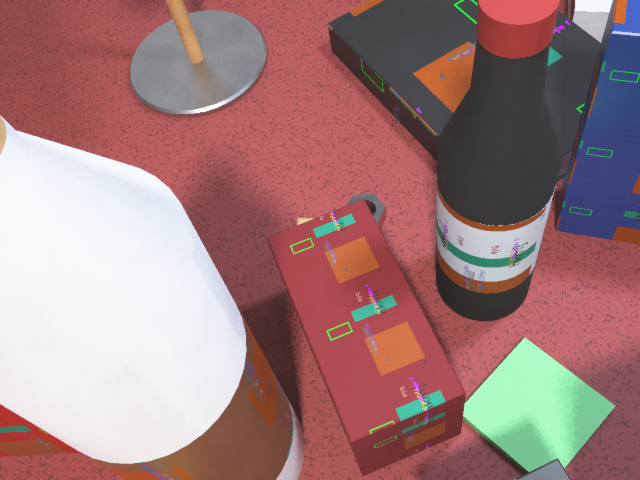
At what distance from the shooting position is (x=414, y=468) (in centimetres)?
40.8

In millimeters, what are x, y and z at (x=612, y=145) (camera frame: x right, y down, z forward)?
(161, -52, 388)

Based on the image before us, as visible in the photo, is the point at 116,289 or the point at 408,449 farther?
the point at 408,449

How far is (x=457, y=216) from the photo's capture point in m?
0.36

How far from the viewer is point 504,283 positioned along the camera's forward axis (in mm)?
404

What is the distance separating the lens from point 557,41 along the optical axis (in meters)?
0.52

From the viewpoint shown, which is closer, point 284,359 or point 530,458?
point 530,458

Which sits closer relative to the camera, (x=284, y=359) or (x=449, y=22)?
(x=284, y=359)

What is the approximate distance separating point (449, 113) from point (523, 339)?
6.61 inches

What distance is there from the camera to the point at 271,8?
626 millimetres

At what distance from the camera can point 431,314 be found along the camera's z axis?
1.493 feet

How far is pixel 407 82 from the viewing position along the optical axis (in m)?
0.52

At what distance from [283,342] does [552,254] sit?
186 millimetres

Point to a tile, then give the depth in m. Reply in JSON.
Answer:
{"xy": [535, 409], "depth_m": 0.409}

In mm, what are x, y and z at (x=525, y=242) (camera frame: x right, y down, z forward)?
(108, 1, 370)

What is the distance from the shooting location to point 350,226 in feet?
1.34

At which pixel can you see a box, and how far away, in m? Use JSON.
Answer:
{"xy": [369, 337], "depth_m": 0.372}

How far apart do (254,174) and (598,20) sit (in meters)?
0.28

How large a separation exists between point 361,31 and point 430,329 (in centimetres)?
28.0
